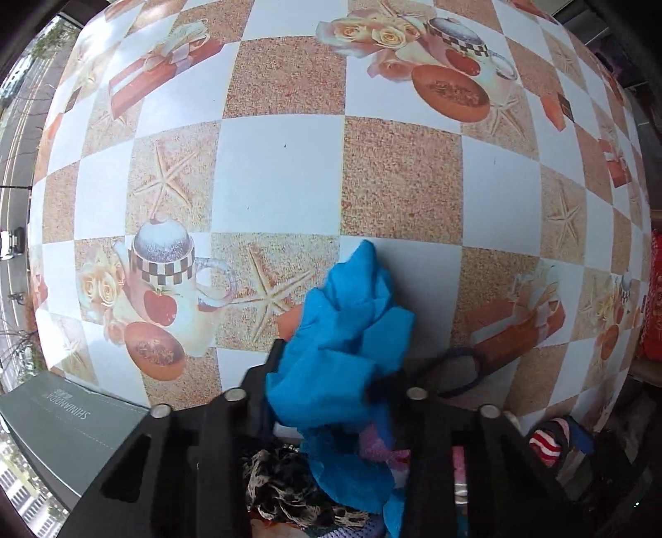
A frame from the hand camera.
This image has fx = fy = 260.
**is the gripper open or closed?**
it's partly open, with some fabric between its jaws.

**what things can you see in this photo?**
a checkered tablecloth, blue fabric, dark gripper jaws, a grey box, a pile of fabric

**Is point x=451, y=468 nearer the camera than point x=198, y=208 is? Write 1 for yes and 0 for no.**
1

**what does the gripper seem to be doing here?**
picking up or moving some fabric

**How far away from the viewer does point x=509, y=240 sit?**
11.9 cm.

**What is the depth value of the crumpled blue cloth located at x=351, y=323?**
8.6 cm.

